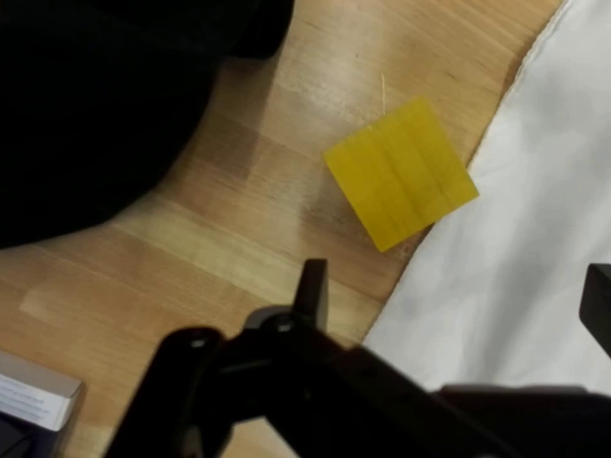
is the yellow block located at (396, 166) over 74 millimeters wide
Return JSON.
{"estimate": false}
